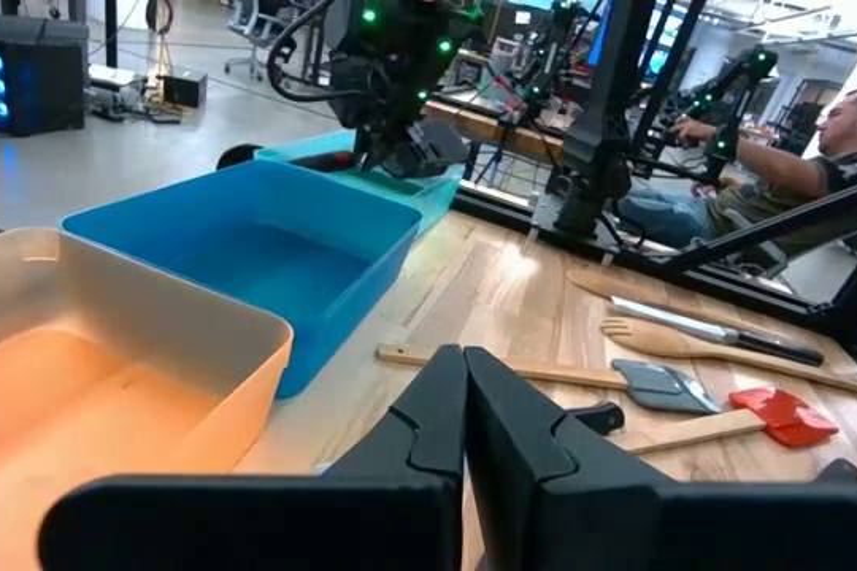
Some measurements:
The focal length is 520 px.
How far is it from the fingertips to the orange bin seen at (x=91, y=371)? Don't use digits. twenty-nine centimetres
